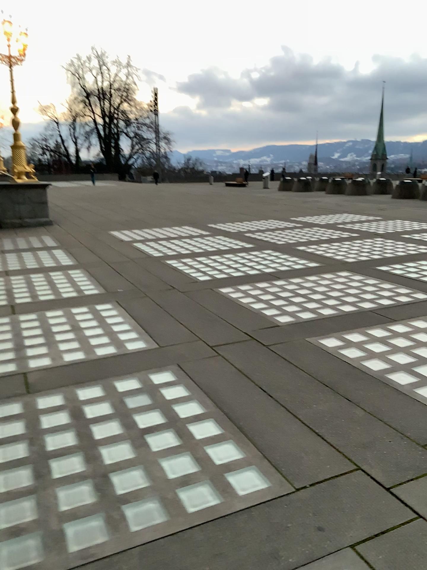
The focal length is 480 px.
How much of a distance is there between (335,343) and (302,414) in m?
1.35

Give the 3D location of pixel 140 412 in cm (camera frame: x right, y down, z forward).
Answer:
(-47, 87, 311)

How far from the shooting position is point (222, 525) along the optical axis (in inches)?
83.1

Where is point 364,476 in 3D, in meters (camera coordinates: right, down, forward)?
(0.77, 1.00, 2.41)

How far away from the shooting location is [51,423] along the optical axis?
2.95 metres

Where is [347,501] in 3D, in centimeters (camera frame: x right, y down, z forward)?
(63, 105, 224)

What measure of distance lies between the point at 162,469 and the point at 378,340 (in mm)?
2510

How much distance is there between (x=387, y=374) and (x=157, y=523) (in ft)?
7.15

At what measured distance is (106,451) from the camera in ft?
8.75

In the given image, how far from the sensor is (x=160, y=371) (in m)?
3.71

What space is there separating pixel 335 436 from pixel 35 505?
165cm

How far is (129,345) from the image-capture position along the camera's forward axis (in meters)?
4.27

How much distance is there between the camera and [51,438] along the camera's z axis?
9.14 ft

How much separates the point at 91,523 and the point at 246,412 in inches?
47.7

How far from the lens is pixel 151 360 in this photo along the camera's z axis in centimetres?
393

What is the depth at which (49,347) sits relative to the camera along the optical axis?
13.8 feet

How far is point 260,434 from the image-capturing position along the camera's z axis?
281 cm

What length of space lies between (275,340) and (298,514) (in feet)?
7.34
